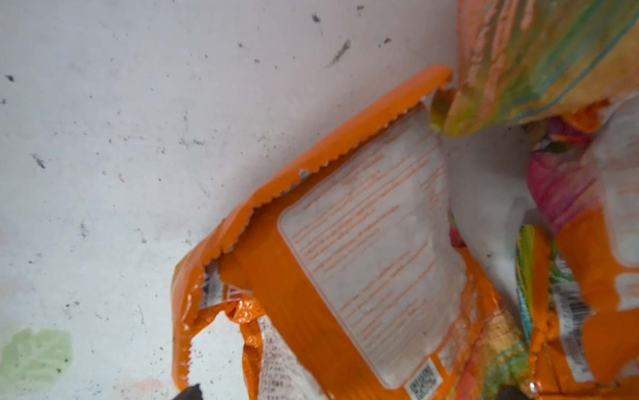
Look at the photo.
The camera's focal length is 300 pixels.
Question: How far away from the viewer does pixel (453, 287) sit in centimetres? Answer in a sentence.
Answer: The camera is separated from pixel (453, 287) by 10 cm.

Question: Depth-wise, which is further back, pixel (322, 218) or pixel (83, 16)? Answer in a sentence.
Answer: As for pixel (322, 218) and pixel (83, 16), the farther away is pixel (83, 16).

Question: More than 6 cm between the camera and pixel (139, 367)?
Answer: Yes.

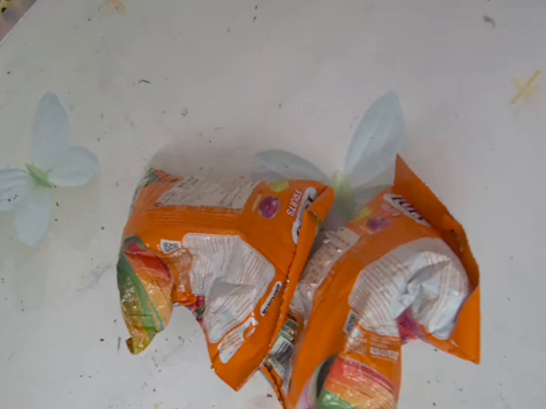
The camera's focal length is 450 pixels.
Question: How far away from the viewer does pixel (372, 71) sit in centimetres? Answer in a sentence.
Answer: The camera is separated from pixel (372, 71) by 32 cm.

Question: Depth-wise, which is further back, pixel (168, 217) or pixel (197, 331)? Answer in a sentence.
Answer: As for pixel (168, 217) and pixel (197, 331), the farther away is pixel (197, 331).

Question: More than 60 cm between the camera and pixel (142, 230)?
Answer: No.

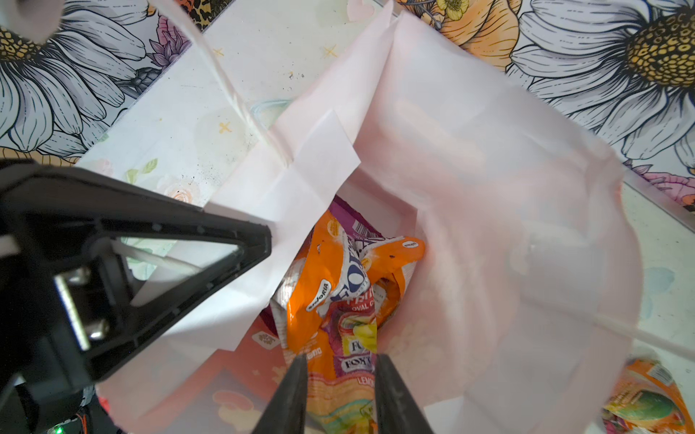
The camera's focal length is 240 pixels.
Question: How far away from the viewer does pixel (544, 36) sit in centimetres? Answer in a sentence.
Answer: The camera is separated from pixel (544, 36) by 34 cm.

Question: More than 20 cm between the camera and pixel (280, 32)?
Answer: Yes.

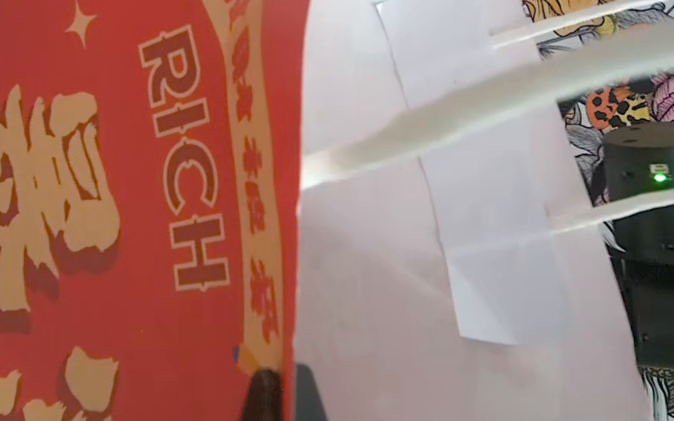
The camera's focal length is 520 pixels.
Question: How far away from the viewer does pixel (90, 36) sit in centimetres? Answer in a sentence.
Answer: The camera is separated from pixel (90, 36) by 12 cm.

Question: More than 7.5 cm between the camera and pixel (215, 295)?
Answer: Yes.

